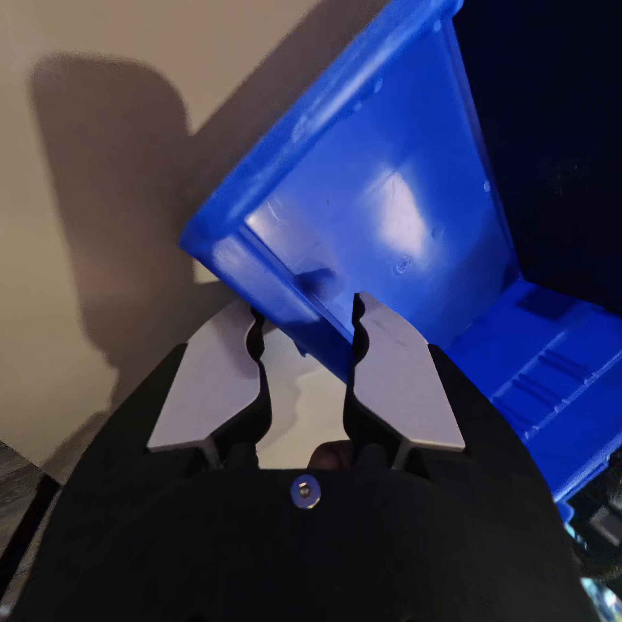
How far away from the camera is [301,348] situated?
11.5 cm

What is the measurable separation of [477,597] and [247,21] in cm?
17.4

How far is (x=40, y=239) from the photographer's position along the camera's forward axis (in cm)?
10.6

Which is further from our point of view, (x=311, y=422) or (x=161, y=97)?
(x=311, y=422)

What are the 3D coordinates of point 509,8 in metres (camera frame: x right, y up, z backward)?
(0.077, 0.118, -0.102)

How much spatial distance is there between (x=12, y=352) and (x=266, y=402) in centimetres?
13.0

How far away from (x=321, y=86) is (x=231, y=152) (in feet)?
0.232

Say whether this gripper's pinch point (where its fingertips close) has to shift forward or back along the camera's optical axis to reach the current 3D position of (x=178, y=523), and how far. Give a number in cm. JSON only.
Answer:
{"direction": "back", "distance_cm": 9.9}

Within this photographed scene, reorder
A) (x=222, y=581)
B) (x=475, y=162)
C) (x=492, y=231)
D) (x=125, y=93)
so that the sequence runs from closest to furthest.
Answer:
(x=222, y=581)
(x=125, y=93)
(x=475, y=162)
(x=492, y=231)

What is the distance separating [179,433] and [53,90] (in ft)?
0.410

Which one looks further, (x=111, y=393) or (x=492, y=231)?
(x=492, y=231)

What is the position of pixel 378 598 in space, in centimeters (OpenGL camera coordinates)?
(1.0, -4.2, -3.8)

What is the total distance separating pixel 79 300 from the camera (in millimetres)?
119

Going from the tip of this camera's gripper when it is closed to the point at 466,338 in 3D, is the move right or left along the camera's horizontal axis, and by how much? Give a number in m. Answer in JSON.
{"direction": "right", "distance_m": 0.128}

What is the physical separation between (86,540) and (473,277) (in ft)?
0.754

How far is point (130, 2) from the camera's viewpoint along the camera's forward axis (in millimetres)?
90

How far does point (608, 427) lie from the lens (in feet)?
0.458

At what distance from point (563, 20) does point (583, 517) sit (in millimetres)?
1934

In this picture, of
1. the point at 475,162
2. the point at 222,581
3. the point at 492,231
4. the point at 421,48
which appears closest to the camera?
the point at 222,581

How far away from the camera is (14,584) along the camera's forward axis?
47.70 inches

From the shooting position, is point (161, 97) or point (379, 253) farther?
point (379, 253)

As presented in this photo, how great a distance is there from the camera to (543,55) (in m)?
0.104

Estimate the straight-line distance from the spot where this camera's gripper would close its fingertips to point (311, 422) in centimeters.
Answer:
11.2

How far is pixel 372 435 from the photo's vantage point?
2.72 inches

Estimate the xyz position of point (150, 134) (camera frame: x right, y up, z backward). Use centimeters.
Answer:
(-6.4, 7.1, -10.5)

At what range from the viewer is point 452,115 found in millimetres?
141

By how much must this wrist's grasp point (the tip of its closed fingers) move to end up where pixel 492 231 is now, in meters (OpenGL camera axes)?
(0.129, 0.048, -0.039)
